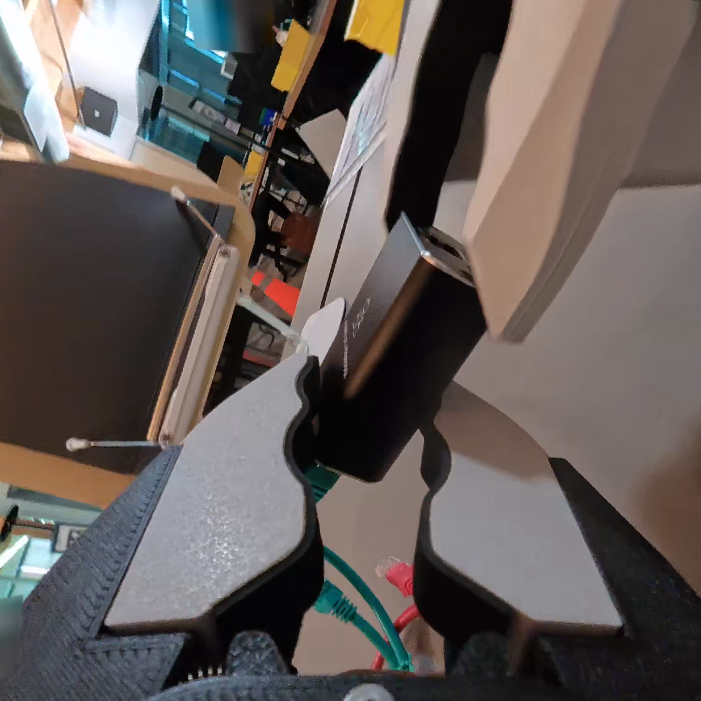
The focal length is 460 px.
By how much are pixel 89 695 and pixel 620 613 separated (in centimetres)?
6.9

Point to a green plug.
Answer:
(321, 482)

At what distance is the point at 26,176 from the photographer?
525 mm

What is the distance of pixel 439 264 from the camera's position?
95mm

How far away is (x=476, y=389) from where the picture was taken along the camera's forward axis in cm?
25.9

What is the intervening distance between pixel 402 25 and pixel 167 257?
0.395 m

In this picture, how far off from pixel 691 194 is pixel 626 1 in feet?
0.489

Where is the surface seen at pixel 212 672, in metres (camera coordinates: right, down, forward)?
(-0.020, 0.047, 0.062)

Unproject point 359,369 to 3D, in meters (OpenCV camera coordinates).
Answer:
(0.003, 0.005, 0.104)

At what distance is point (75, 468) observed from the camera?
439 mm

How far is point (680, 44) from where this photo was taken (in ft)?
0.219

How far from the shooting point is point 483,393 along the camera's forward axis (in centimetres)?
25.1

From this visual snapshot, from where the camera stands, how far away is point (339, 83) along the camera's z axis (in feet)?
8.409

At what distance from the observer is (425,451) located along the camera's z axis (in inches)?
4.26
